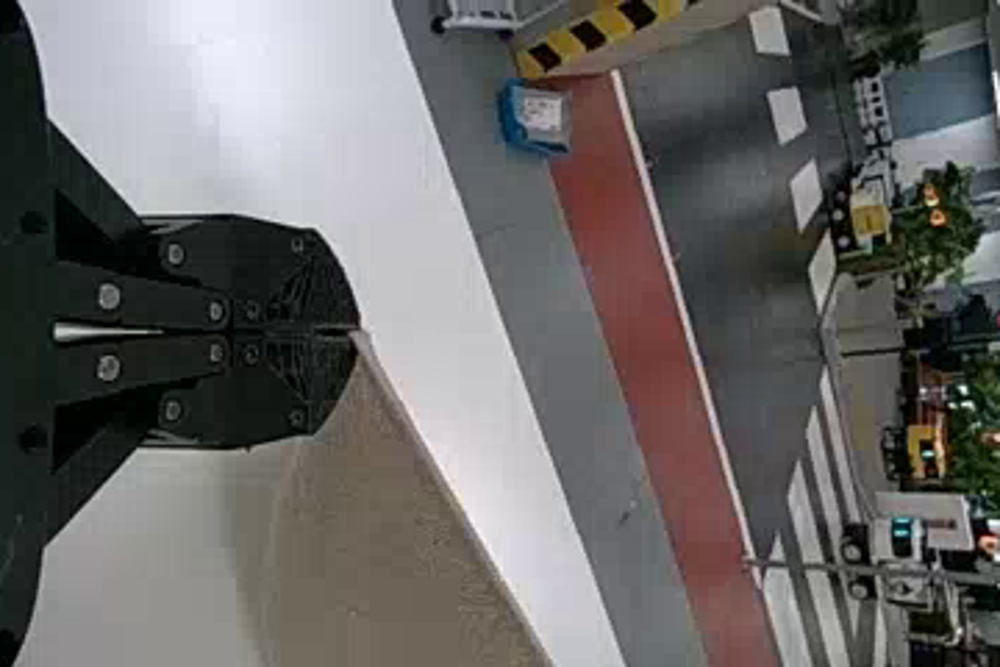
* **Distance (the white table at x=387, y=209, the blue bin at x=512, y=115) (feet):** 5.4
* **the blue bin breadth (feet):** 0.8
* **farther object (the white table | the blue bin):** blue bin
